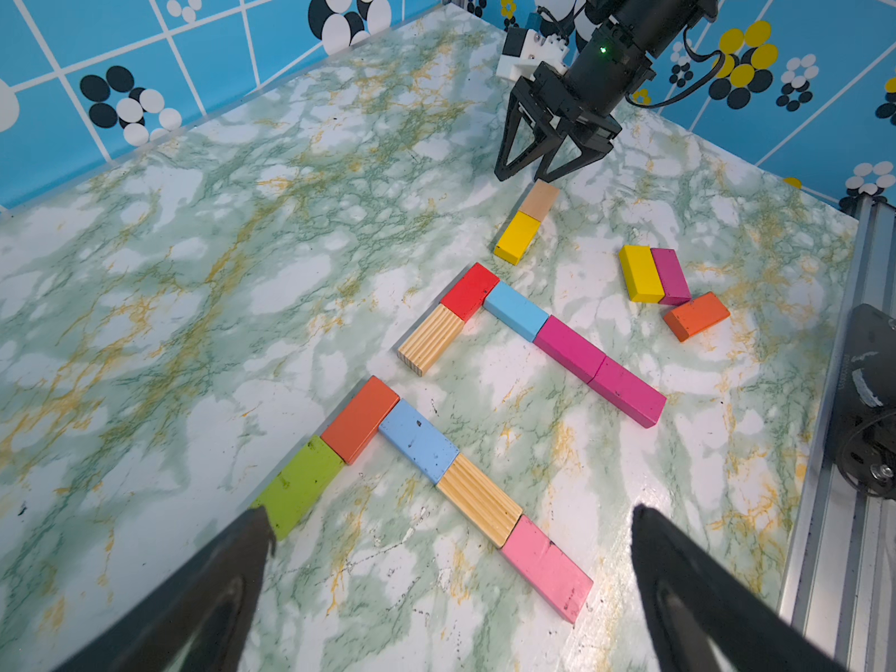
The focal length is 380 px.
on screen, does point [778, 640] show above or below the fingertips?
Below.
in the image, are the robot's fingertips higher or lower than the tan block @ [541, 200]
Lower.
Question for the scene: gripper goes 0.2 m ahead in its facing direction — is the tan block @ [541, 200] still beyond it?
Yep.
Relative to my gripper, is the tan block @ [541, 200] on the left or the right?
Right.
